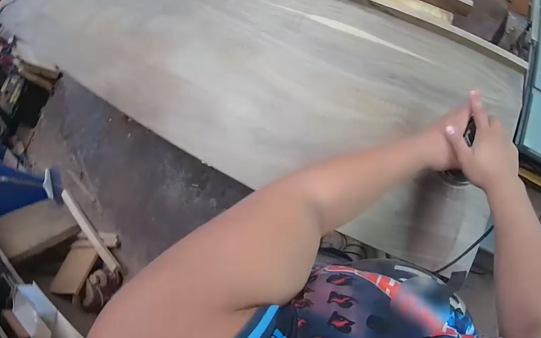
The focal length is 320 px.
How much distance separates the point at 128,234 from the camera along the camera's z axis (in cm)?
158.0

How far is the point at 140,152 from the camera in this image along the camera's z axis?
66.60 inches

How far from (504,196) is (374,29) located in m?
0.510

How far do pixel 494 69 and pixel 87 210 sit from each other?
2.025m

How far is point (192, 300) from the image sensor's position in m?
0.187

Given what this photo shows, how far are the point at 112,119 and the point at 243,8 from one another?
4.725ft

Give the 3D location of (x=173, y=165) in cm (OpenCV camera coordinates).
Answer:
(-52.6, -1.1, 166.7)

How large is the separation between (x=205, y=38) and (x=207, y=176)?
39.88 inches

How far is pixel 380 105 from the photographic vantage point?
0.622 metres

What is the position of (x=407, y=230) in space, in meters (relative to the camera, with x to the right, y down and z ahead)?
(0.262, 0.126, 0.571)

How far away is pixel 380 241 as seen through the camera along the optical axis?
572mm

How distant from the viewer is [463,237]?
1.795ft

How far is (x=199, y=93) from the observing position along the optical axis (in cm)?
71.9

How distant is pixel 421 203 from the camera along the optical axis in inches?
22.68

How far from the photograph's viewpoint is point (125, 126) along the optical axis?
5.858 feet

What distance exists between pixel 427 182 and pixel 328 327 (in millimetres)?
470

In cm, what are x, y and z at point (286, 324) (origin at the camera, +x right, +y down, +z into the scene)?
(0.8, 10.8, 20.0)
